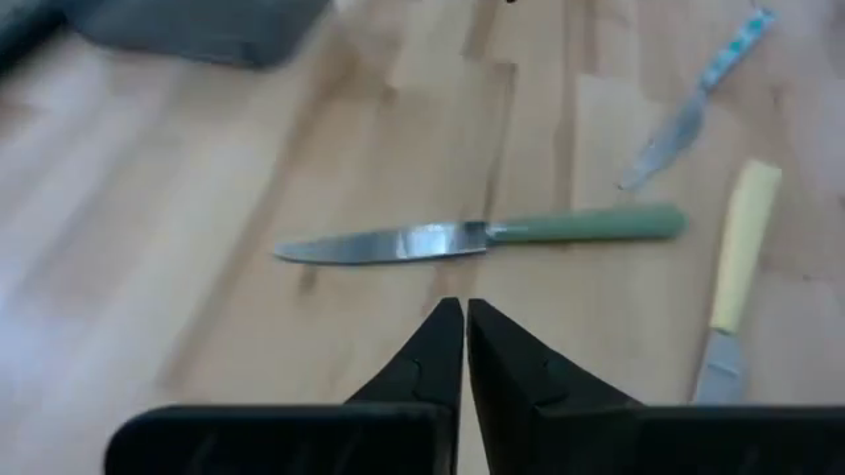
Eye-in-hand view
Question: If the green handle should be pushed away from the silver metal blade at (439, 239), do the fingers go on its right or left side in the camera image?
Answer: Left.

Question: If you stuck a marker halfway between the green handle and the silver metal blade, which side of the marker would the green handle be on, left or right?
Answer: Right.

